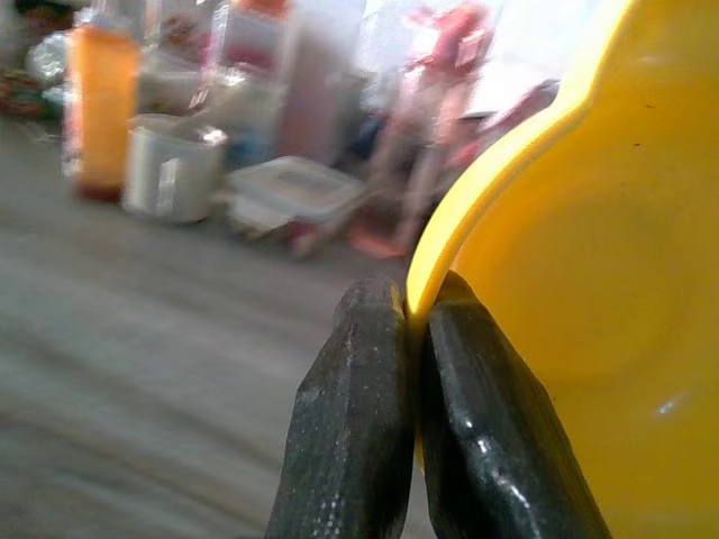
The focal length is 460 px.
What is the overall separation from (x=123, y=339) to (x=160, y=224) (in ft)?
0.589

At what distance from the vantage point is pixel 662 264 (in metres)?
0.128

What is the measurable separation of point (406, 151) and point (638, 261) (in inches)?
15.36

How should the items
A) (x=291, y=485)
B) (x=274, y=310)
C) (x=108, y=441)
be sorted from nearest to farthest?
(x=291, y=485), (x=108, y=441), (x=274, y=310)

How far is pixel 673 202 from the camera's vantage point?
12.2cm

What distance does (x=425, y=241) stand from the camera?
0.086m

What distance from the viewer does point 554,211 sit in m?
0.119

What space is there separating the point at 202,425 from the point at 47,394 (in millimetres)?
79

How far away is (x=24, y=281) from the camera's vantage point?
0.306 meters

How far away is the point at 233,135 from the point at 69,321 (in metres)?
0.293

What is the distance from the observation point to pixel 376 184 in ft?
1.709

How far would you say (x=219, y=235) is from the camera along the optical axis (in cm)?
45.4

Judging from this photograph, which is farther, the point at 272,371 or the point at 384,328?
the point at 272,371

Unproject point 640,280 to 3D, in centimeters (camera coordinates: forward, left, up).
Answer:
(12.9, -8.1, -0.5)

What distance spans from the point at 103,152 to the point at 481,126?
422 mm

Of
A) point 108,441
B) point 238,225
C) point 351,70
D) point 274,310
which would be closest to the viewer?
point 108,441

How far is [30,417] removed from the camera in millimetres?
220

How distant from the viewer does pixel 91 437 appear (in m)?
0.221

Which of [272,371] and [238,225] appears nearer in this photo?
[272,371]

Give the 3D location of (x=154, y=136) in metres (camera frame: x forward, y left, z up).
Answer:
(0.400, 0.179, 0.110)

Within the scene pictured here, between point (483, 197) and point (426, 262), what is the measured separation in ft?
0.050

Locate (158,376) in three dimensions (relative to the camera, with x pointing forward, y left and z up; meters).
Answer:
(0.269, 0.118, -0.069)
